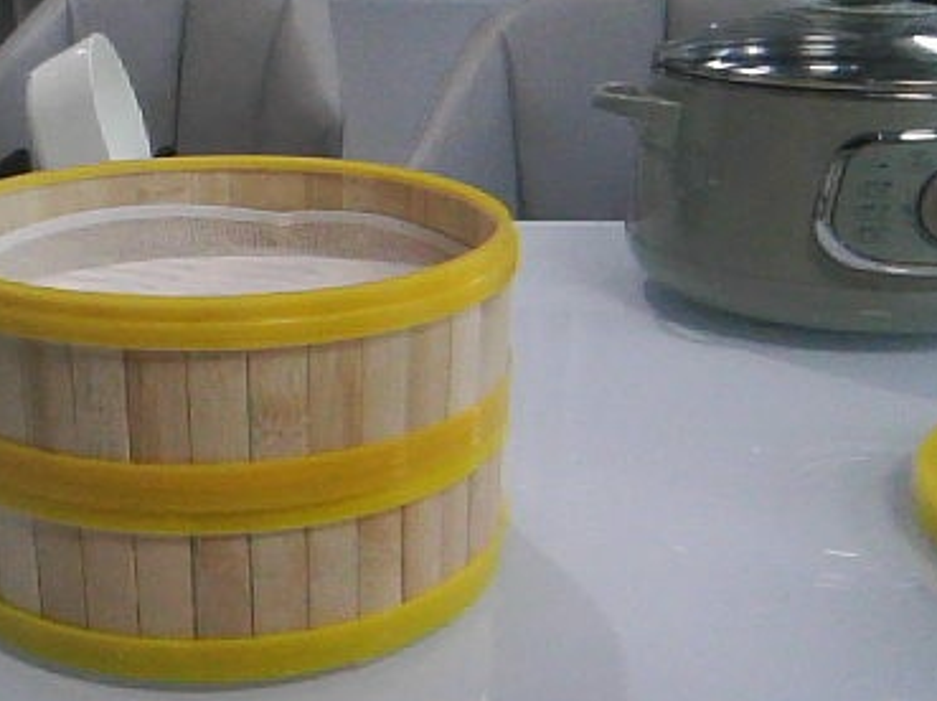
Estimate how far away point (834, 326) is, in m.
0.674
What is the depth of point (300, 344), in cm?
36.3
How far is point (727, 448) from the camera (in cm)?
57.6
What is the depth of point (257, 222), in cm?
55.6
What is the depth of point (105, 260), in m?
0.536
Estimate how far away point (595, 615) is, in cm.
44.5
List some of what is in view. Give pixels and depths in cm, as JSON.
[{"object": "grey electric cooking pot", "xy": [768, 209], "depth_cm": 66.5}, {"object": "glass pot lid", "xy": [877, 29], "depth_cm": 69.7}]
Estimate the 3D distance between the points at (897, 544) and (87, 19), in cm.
134.0
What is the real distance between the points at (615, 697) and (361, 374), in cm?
13.4
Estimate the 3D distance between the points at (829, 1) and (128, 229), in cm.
44.3
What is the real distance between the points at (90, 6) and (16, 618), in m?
1.347
